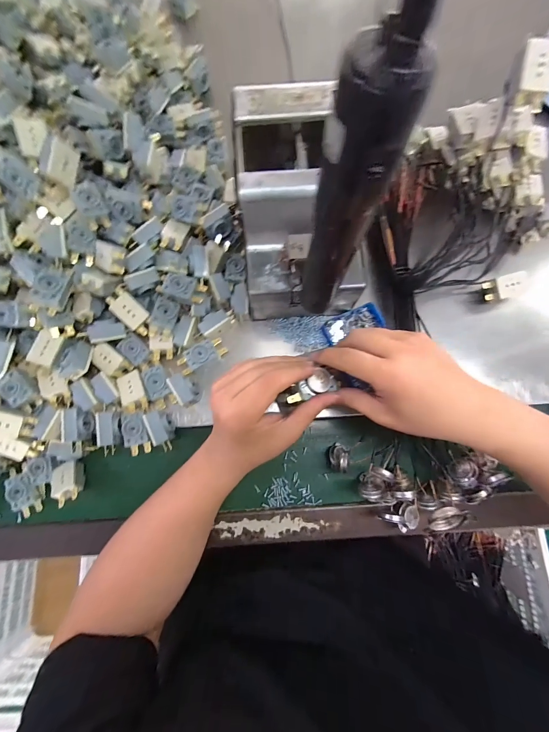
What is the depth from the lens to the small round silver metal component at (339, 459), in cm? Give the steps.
Edge pixels: (337, 443), (337, 472)
Actual size across the line of sight ≈ 3.5 cm
Size in the image = 472 - 443 = 29 px
Focal length ≈ 280 px
Distance from the camera = focal length × actual size / size in the image = 280 × 3.5 / 29 = 33.8 cm
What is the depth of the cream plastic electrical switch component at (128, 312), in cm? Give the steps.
Edge pixels: (112, 296), (144, 326)
Actual size across the line of sight ≈ 5.2 cm
Size in the image = √((144 - 112)² + (326 - 296)²) = 44 px
Distance from the camera = focal length × actual size / size in the image = 280 × 5.2 / 44 = 33.1 cm
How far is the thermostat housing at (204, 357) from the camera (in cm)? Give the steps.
Edge pixels: (178, 364), (221, 342)
Actual size across the line of sight ≈ 5.9 cm
Size in the image = √((221 - 178)² + (364 - 342)²) = 48 px
Distance from the camera = focal length × actual size / size in the image = 280 × 5.9 / 48 = 34.4 cm
